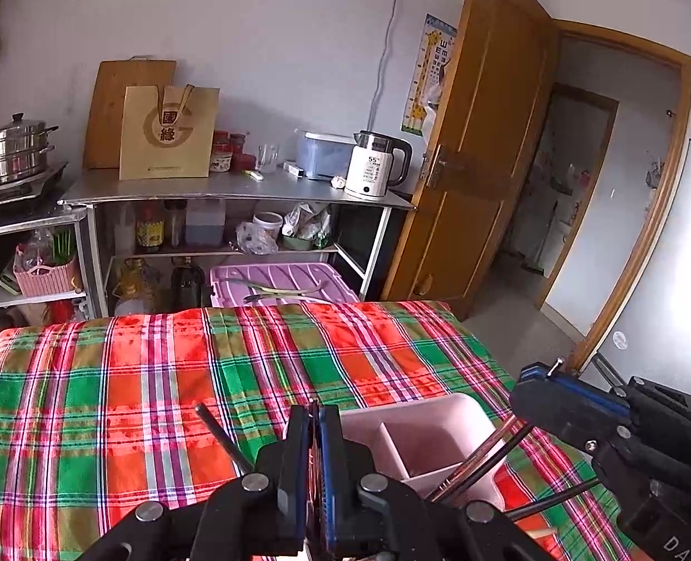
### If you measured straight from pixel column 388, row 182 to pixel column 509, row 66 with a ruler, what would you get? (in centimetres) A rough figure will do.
84 centimeters

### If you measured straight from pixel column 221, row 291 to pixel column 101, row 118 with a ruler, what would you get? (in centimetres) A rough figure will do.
84 centimeters

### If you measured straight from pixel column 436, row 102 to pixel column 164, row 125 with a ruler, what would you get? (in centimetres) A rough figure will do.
98 centimeters

